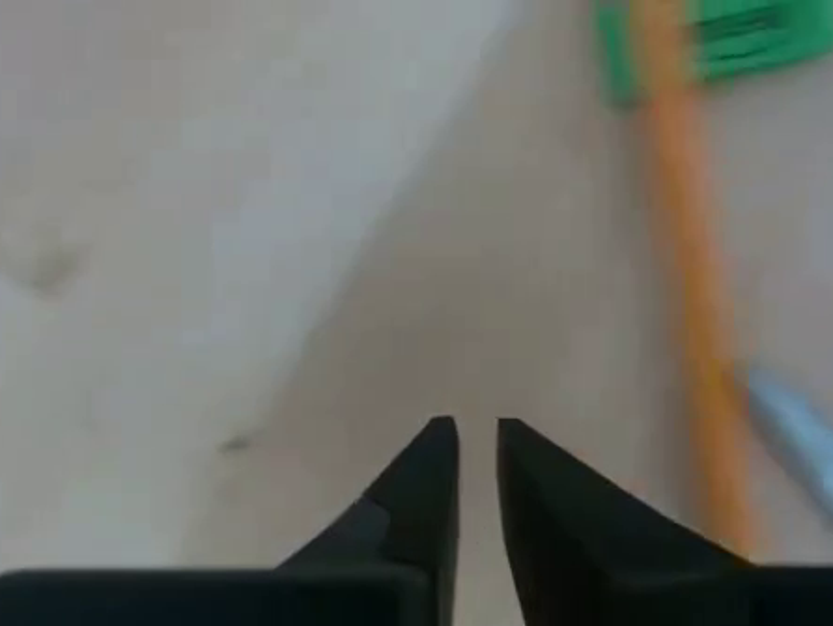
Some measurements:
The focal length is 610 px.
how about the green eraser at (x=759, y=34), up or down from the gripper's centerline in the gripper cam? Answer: up
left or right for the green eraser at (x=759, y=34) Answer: right
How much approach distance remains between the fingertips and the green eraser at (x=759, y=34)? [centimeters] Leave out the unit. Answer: 3.6
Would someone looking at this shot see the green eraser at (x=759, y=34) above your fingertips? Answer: yes
